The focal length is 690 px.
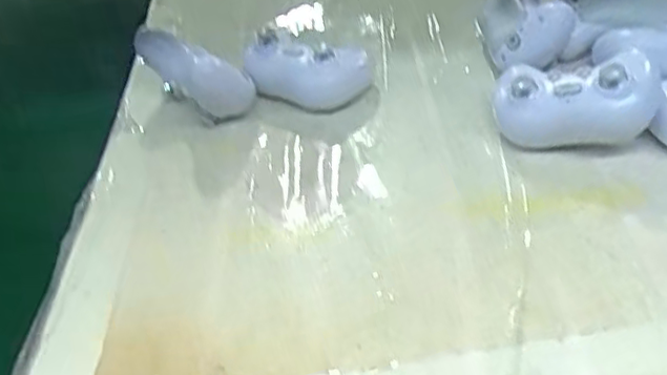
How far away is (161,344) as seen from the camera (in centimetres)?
41.3

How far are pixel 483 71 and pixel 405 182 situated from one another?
147 millimetres

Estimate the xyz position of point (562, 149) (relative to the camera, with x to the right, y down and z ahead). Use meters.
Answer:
(0.165, -0.027, 0.495)

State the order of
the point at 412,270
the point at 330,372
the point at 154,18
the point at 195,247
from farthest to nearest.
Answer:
the point at 154,18 > the point at 195,247 > the point at 412,270 > the point at 330,372

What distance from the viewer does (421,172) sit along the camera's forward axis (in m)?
0.506

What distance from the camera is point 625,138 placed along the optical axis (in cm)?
47.7

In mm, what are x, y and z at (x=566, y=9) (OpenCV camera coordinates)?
(184, -140, 540)

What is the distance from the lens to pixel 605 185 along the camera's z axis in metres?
0.476

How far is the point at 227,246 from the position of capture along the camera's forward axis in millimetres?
471

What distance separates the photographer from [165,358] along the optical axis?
40.3cm

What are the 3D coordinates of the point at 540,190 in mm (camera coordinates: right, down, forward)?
(144, 2, 482)

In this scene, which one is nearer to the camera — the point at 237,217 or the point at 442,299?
the point at 442,299

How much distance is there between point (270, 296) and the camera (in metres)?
0.431

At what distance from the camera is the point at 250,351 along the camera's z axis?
0.400 metres

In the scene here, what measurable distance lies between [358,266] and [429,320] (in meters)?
0.061

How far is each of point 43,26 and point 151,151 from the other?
23.6 cm

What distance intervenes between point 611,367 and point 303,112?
0.321 metres

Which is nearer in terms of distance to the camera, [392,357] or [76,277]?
[392,357]

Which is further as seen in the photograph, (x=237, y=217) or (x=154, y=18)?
(x=154, y=18)

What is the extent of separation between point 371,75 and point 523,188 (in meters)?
0.167

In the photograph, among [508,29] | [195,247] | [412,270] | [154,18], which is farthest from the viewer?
[154,18]

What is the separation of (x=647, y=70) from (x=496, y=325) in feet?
0.740

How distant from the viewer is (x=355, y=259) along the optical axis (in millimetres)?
447
